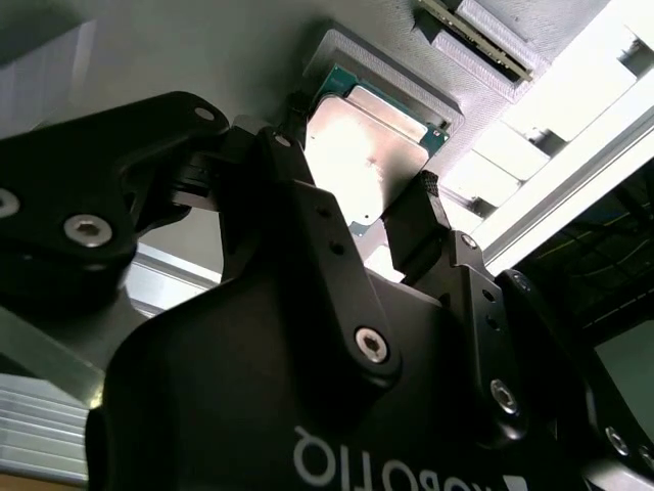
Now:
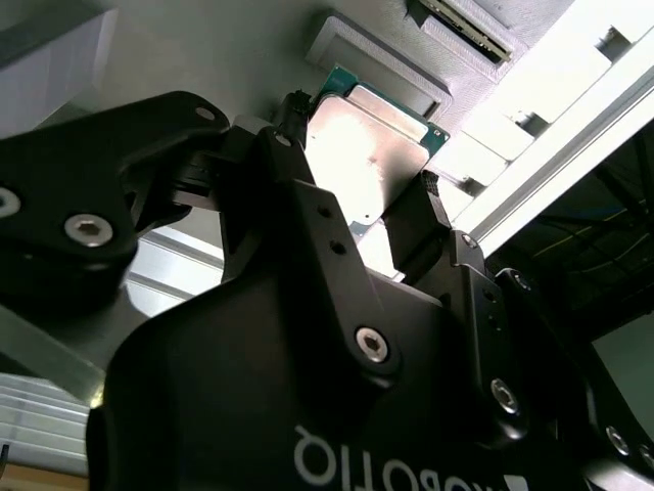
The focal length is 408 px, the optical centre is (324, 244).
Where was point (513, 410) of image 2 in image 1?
on the gripper
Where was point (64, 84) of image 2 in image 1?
[36, 103]
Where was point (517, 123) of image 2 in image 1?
[531, 140]
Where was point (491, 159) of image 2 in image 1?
[502, 178]
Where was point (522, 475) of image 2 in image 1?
on the gripper
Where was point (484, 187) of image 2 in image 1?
[495, 208]
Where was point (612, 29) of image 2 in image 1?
[637, 41]
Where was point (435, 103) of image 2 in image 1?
[445, 123]
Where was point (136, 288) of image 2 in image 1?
hidden
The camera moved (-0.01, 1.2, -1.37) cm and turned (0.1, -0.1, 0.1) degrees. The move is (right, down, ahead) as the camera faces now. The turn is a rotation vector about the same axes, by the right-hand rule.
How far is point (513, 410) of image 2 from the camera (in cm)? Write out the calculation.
In image 1: it moves with the camera, so can't triangulate
Depth ≈ 7.5 cm
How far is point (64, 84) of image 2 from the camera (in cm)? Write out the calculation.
In image 1: (36, 103)
Lens distortion: small
Corrected for the turn = (36, 103) rotated by (-0.1, 0.1, -0.1) degrees = (37, 104)
Disparity in x = 37 - 64 = -27 px
Pixels from centre = 37 - 324 = -287 px
Depth = (focal length · move right - pixels from centre · move ahead) / disparity = (408 · (-0.01) - (-287) · (-1.37)) / (-27) = (-4.08 - 393.19) / (-27) = -397.27 / (-27) = 14.7 cm
